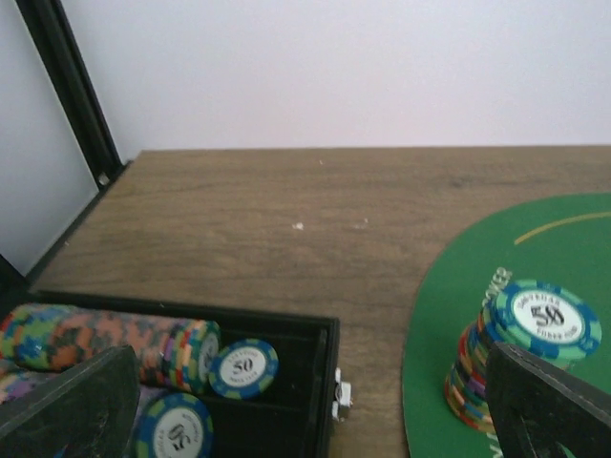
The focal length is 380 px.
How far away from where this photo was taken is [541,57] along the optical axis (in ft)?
1.34

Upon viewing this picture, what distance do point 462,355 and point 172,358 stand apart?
14.9 centimetres

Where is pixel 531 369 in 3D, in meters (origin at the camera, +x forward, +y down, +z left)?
(0.076, 0.028, -0.045)

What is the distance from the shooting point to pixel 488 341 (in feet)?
0.53

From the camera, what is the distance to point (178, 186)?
41.2 centimetres

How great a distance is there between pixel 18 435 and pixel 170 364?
0.473 feet

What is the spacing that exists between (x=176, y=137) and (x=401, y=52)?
29.4cm

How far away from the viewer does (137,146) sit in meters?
0.49

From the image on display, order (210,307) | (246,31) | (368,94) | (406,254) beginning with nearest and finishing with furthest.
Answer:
(210,307)
(406,254)
(246,31)
(368,94)

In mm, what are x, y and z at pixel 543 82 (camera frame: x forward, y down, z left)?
(424, -172, -269)

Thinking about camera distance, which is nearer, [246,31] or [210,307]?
[210,307]

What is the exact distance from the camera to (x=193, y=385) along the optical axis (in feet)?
0.64

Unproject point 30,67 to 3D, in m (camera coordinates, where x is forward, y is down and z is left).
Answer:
(0.386, -0.172, 0.291)

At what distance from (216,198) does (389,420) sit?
0.889 feet

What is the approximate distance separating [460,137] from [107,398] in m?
0.48

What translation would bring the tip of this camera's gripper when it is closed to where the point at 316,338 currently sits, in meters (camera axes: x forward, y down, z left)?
(0.126, 0.028, -0.004)

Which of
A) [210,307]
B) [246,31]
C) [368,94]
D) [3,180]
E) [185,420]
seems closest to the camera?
[185,420]

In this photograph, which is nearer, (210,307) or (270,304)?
(210,307)

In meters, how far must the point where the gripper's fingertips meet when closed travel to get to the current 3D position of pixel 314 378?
0.10

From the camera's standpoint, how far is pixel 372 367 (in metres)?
0.23

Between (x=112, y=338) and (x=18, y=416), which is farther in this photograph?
(x=112, y=338)

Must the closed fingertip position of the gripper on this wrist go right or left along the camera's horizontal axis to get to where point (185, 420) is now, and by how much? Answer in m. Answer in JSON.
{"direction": "left", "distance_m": 0.062}

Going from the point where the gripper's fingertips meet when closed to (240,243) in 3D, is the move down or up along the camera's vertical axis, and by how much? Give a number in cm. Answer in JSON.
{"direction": "up", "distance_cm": 2.4}

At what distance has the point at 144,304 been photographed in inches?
9.28

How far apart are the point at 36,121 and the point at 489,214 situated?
0.47m

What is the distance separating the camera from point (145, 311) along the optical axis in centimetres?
23.5

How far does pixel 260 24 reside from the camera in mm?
397
